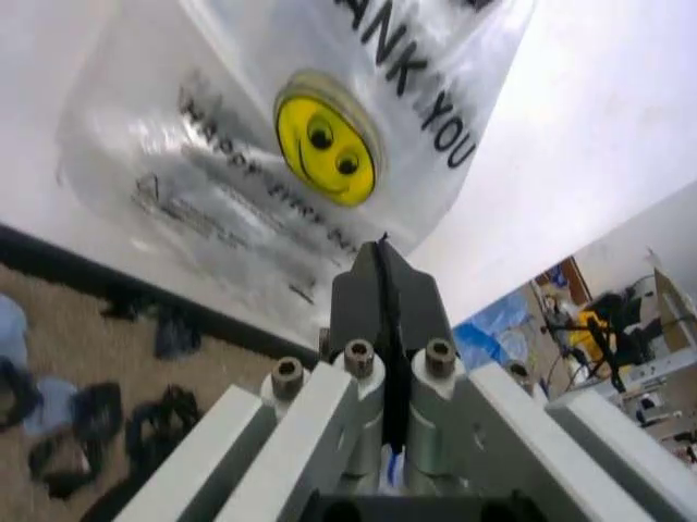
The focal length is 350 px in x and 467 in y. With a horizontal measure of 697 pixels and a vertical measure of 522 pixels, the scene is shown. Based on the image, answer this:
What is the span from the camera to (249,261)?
14.41 inches

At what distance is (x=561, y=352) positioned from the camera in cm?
323.0

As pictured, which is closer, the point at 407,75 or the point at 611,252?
the point at 407,75

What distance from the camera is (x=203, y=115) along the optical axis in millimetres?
279

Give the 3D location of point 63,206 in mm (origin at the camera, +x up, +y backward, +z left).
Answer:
(45, -377, 300)

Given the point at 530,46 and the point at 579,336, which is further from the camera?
the point at 579,336

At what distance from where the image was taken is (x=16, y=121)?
1.014ft

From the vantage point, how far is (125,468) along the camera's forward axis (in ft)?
1.423

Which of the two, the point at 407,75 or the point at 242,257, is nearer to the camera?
the point at 407,75

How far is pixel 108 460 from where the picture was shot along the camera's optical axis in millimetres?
422

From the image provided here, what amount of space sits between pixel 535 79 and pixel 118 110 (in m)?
0.391

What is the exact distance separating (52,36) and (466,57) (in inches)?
12.76

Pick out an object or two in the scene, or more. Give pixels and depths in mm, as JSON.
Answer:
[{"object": "wall", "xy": [609, 108], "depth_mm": 413}, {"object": "garbage bag", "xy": [327, 141], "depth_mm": 300}]

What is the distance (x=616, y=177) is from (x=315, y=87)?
471 mm

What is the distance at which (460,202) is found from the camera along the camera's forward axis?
479 mm

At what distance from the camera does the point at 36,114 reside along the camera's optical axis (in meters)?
0.307

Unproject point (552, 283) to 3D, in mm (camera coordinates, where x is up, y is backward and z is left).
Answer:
(-152, -3447, -2039)

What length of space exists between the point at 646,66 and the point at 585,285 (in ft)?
12.451
